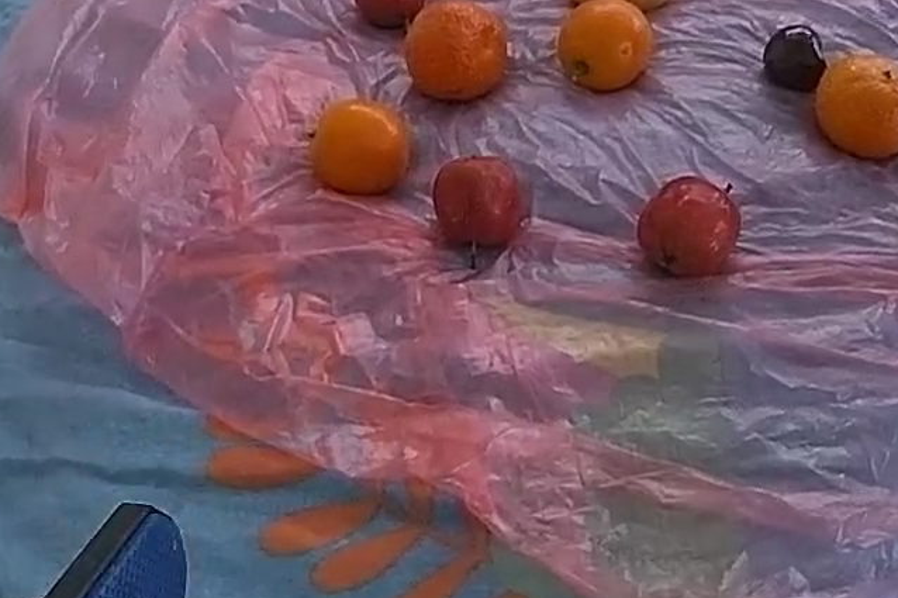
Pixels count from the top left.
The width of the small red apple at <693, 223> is 3.5 cm.
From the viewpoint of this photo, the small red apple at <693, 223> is 28.9 cm away.
